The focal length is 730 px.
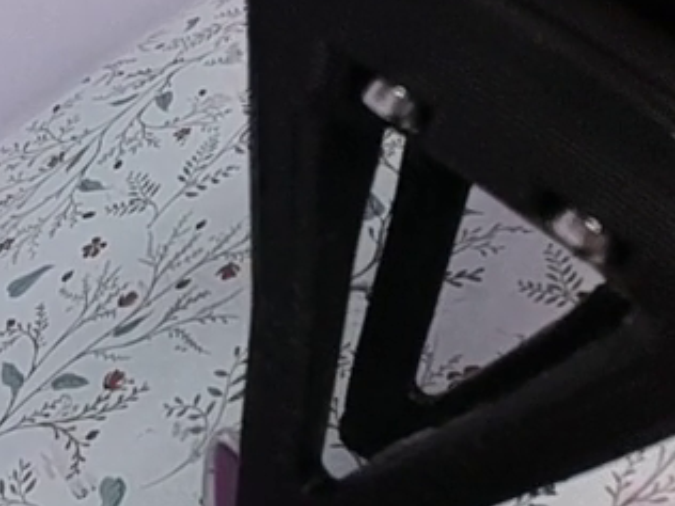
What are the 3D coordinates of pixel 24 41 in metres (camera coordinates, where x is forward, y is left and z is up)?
(0.573, 0.266, 0.187)

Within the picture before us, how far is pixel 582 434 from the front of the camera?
2.70 inches

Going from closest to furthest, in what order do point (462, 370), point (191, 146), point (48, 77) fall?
1. point (462, 370)
2. point (191, 146)
3. point (48, 77)

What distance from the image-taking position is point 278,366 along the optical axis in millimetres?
85

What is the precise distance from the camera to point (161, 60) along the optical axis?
57.2 cm

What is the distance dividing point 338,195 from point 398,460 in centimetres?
3.2

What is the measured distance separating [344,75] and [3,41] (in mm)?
589

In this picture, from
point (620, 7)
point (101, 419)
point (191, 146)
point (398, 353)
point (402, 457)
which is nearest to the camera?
point (620, 7)

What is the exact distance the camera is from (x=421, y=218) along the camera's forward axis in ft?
0.408

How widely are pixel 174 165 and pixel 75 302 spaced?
11.5 centimetres

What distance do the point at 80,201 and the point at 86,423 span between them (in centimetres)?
18.6

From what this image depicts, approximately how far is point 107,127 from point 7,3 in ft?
0.546

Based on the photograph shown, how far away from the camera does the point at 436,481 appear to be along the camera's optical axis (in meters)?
0.080

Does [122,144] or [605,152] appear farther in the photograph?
[122,144]

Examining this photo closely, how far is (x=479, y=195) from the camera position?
346 mm

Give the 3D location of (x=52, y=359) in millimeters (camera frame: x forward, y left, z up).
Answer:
(344, 143, -53)

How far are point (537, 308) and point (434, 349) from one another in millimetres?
45

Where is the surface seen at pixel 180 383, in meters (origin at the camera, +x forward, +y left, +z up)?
(0.310, 0.068, -0.057)

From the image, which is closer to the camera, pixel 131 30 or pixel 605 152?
pixel 605 152

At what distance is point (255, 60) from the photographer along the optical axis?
0.072 m

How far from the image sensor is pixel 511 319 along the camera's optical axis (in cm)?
28.7

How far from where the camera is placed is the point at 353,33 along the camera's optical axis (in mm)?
65

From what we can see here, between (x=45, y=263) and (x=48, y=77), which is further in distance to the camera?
(x=48, y=77)
